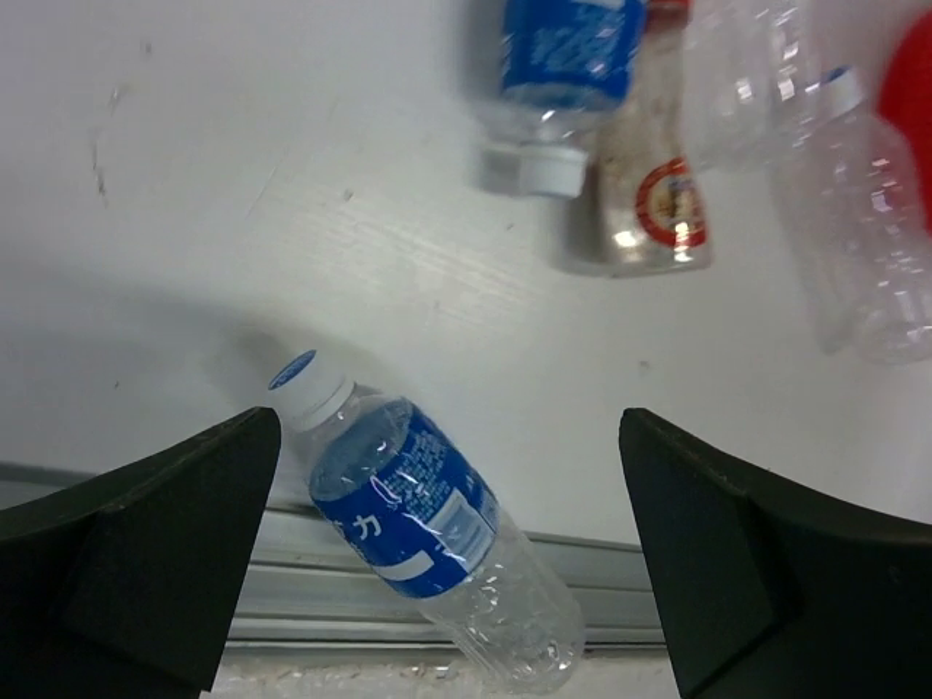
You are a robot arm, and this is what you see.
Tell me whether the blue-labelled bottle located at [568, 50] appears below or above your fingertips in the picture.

Above

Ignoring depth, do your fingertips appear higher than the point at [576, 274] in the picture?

No

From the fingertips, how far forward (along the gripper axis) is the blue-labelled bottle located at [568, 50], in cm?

16.4 centimeters

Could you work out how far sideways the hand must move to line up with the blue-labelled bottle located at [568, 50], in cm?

Right 4.7 centimeters

